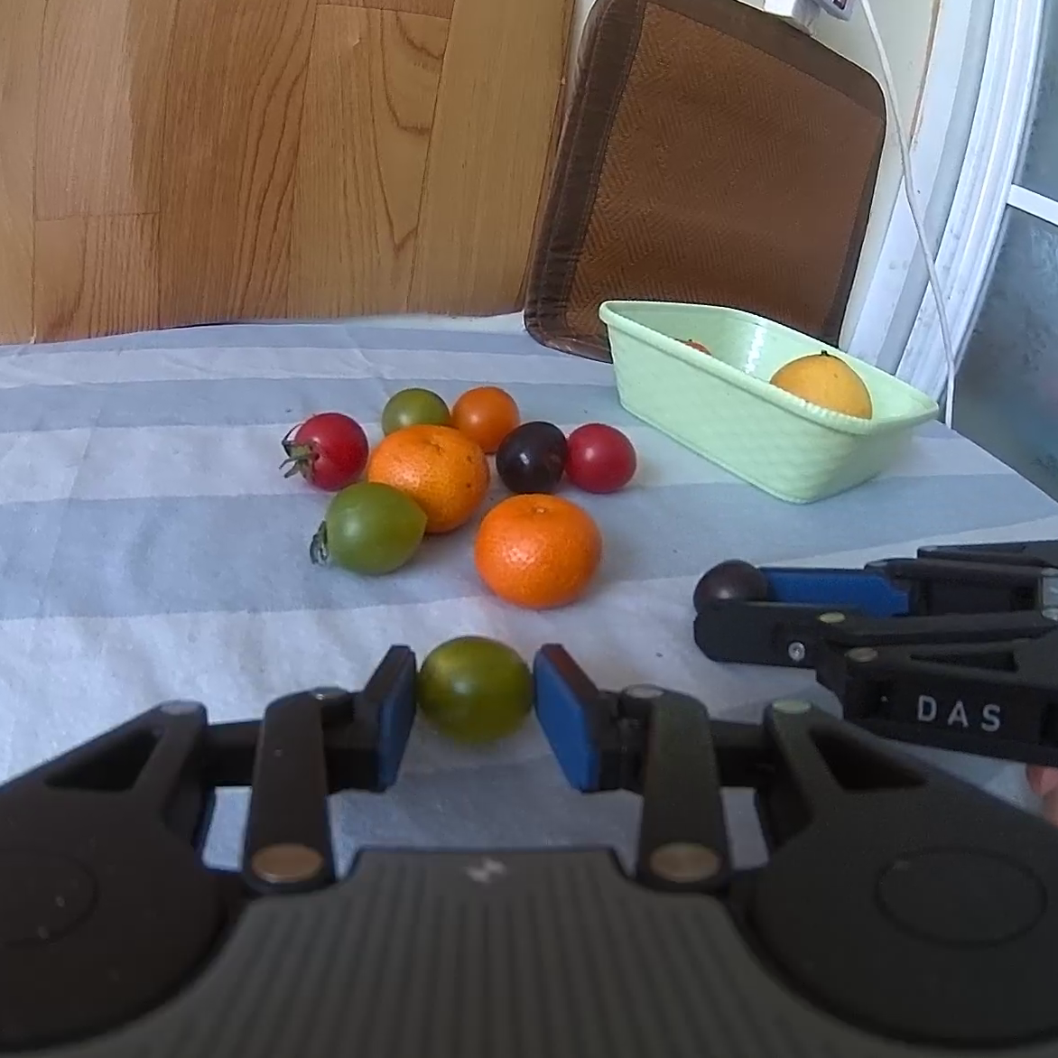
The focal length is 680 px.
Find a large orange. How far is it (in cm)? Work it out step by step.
Location: (536, 546)
Edges: (479, 531), (596, 570)
Size in pixels = √((596 − 479)² + (570 − 531)²) = 123 px
True size ≈ 3.8 cm
Depth = focal length × true size ÷ size in pixels = 680 × 3.8 ÷ 123 = 21.0 cm
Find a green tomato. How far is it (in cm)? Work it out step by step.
Location: (476, 684)
Edges: (430, 653), (519, 724)
Size in pixels = √((519 − 430)² + (724 − 653)²) = 114 px
True size ≈ 2.5 cm
Depth = focal length × true size ÷ size in pixels = 680 × 2.5 ÷ 114 = 14.9 cm
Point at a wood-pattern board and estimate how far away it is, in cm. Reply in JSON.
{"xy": [29, 110], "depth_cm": 29.2}
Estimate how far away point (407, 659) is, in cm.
13.9
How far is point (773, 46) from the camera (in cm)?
42.2
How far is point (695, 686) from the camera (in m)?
0.190
